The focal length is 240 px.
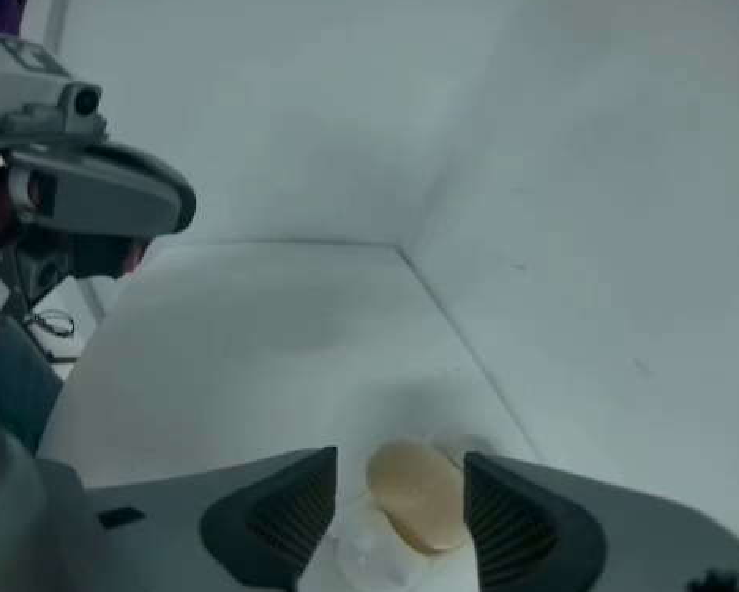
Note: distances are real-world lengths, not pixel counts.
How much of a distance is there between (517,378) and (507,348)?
4.3 cm

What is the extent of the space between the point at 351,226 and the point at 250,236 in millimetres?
251

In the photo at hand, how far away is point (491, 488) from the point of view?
5.8 cm

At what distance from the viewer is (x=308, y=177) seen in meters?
0.537

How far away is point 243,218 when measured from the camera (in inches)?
21.49

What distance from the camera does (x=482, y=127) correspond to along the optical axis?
334mm

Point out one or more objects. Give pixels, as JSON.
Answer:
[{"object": "clear round dish", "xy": [373, 559]}]

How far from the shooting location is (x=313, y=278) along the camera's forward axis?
18.26 inches

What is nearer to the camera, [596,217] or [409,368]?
[596,217]

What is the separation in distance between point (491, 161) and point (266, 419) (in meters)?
0.455

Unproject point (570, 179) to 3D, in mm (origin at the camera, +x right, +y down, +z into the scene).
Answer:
(212, -137, 199)

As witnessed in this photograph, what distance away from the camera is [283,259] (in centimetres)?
51.4

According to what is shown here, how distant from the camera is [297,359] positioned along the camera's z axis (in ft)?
0.972

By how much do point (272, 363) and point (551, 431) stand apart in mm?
352

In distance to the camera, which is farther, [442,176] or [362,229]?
[362,229]

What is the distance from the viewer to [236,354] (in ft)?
0.938

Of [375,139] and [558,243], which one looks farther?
[375,139]

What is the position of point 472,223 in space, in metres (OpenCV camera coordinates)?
(0.167, -0.124, 0.369)
